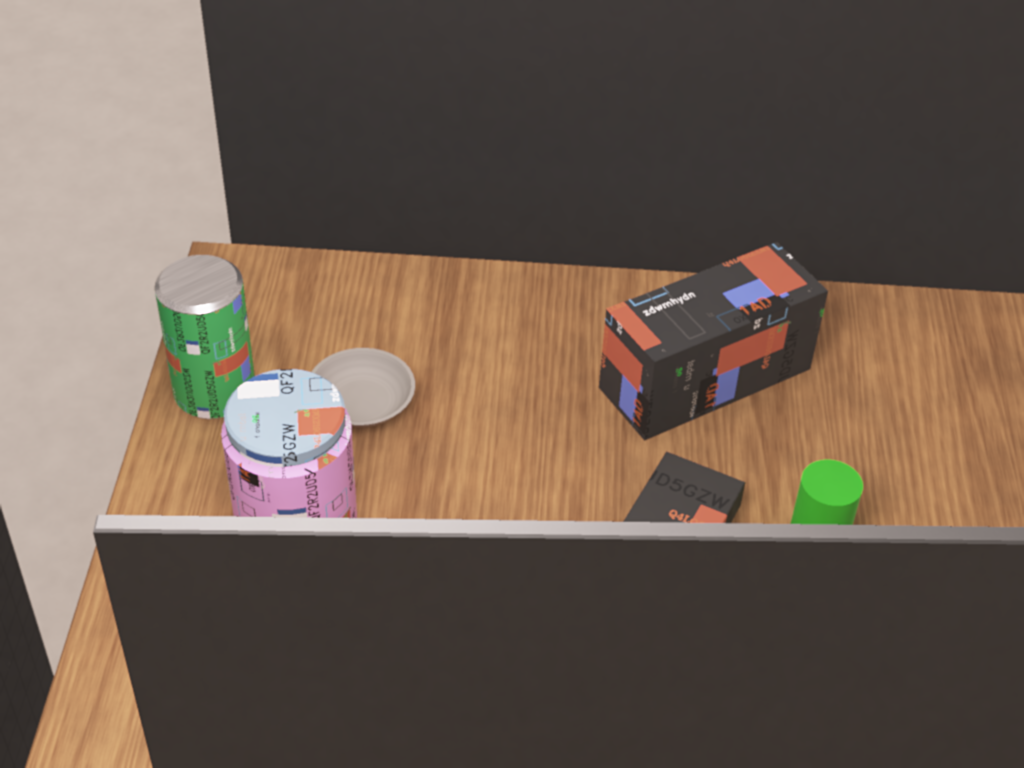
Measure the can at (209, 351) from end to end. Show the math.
Physical size ≈ 13.1 cm
Opposite edges: (193, 256), (220, 417)
Size in pixels = sqrt((220 - 193)^2 + (417 - 256)^2) = 163 px
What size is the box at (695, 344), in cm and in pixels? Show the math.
Physical size ≈ 19.5 cm
Opposite edges: (599, 385), (825, 289)
Size in pixels = sqrt((825 - 599)^2 + (385 - 289)^2) = 246 px
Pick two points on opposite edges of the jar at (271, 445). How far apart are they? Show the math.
Physical size ≈ 8.5 cm
Opposite edges: (224, 449), (351, 441)
Size in pixels = sqrt((351 - 224)^2 + (449 - 441)^2) = 127 px
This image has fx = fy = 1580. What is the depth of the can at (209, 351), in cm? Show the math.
Depth = focal length * physical size / size in pixels = 1580 * 13.1 / 163 = 127.0 cm
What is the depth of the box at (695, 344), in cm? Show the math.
Depth = focal length * physical size / size in pixels = 1580 * 19.5 / 246 = 125.2 cm
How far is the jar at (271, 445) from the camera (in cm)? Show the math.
Depth = focal length * physical size / size in pixels = 1580 * 8.5 / 127 = 105.7 cm
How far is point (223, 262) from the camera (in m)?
1.21
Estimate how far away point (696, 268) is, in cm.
161.3
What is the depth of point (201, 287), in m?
1.19
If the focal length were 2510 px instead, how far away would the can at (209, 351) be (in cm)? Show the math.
Depth = focal length * physical size / size in pixels = 2510 * 13.1 / 163 = 201.7 cm
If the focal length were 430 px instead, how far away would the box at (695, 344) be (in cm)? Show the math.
Depth = focal length * physical size / size in pixels = 430 * 19.5 / 246 = 34.1 cm
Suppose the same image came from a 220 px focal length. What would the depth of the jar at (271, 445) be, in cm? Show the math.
Depth = focal length * physical size / size in pixels = 220 * 8.5 / 127 = 14.7 cm
